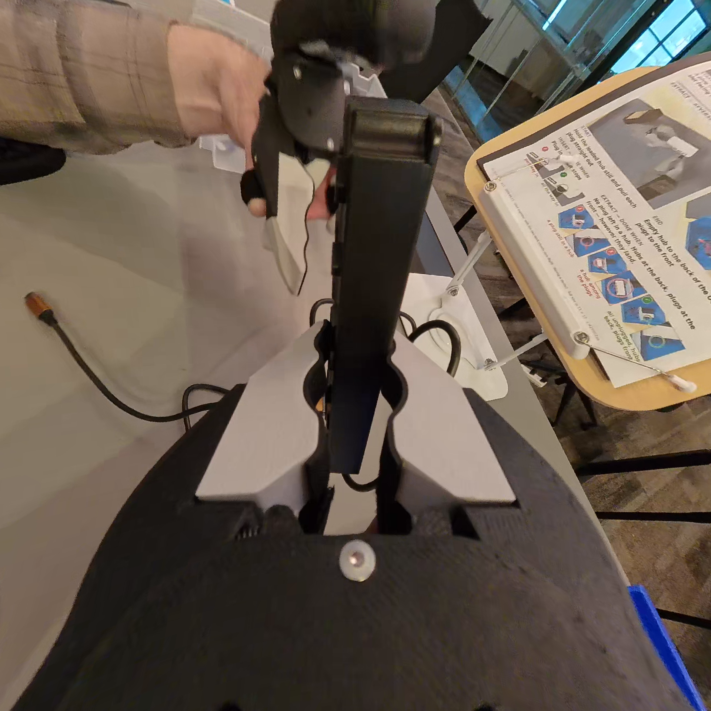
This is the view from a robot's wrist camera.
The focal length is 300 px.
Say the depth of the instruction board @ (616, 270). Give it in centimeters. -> 28.7
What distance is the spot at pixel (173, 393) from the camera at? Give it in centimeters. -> 26.9
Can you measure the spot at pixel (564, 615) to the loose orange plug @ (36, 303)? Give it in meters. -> 0.364
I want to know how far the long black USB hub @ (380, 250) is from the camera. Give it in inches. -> 3.1
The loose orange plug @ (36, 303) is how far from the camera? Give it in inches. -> 9.6
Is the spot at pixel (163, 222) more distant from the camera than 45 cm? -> No
